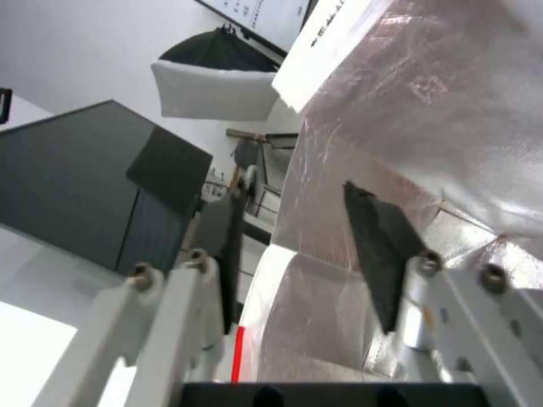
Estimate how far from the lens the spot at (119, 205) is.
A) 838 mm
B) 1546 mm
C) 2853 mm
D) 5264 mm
A
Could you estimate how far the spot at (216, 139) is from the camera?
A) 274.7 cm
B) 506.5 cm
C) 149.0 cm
A
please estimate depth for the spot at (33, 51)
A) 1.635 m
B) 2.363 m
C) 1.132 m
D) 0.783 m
B
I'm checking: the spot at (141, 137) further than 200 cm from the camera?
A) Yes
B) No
B
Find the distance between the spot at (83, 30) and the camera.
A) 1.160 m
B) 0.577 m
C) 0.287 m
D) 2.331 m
D
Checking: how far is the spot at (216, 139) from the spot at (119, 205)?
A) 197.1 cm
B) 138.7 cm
A
